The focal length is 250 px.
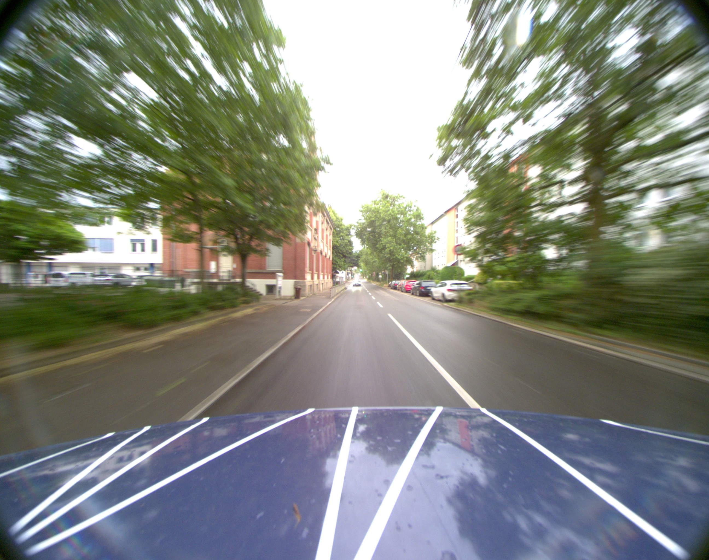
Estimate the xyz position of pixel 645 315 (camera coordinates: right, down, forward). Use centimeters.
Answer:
(524, 59, 451)

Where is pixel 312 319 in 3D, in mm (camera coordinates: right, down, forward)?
(-1895, 1582, 10780)

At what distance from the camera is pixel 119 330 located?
6.34 metres

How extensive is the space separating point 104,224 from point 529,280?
57.5 feet

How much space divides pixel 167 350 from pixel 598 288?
10.0m

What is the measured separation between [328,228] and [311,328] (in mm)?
29504

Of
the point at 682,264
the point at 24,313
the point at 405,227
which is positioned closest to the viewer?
the point at 682,264

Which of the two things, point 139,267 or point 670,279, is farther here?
point 139,267

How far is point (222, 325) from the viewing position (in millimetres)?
8844

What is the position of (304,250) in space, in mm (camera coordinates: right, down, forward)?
(-4260, -2700, 20692)

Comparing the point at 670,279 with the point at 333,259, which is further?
the point at 333,259

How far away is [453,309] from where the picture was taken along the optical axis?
1221 cm

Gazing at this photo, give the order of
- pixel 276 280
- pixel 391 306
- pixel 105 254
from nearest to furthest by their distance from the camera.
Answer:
pixel 391 306, pixel 276 280, pixel 105 254

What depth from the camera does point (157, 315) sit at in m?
6.77

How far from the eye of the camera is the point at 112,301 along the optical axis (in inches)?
271

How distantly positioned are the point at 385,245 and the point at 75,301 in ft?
133

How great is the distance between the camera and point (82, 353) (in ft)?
16.4

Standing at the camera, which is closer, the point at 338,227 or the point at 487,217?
the point at 487,217

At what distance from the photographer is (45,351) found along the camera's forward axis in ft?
14.6

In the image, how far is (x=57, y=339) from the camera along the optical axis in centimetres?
487

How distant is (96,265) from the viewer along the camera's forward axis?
103 ft

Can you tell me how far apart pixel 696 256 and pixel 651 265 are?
512 mm

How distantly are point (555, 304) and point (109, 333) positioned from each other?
38.1ft
